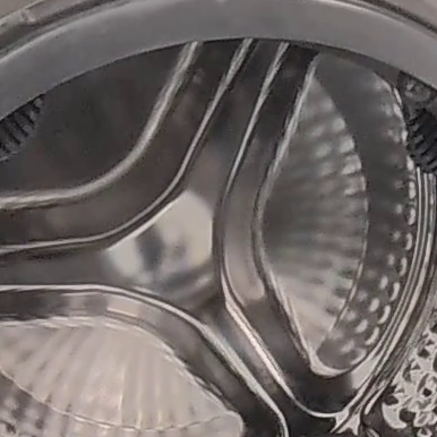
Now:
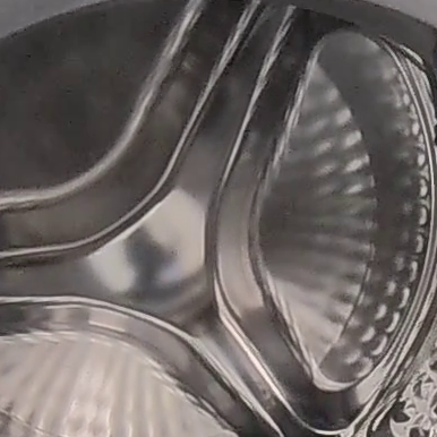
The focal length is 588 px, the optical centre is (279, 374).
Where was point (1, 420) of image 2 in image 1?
[20, 403]
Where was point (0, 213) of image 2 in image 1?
[23, 210]
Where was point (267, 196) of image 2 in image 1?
[269, 196]
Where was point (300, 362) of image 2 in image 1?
[298, 350]
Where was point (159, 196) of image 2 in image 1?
[171, 196]
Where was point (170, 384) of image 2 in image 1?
[179, 367]
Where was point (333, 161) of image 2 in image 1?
[330, 165]
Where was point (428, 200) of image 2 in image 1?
[417, 202]
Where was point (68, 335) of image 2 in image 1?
[85, 321]
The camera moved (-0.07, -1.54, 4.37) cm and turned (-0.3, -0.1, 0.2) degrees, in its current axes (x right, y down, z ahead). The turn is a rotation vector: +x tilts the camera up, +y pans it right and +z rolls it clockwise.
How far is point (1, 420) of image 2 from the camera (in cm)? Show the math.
Same point in image 1: (20, 403)
Lens distortion: too large to triangulate
Depth by eye ≈ 43.0 cm
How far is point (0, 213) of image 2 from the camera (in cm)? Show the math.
Same point in image 1: (23, 210)
Lens distortion: too large to triangulate
Depth by eye ≈ 37.7 cm
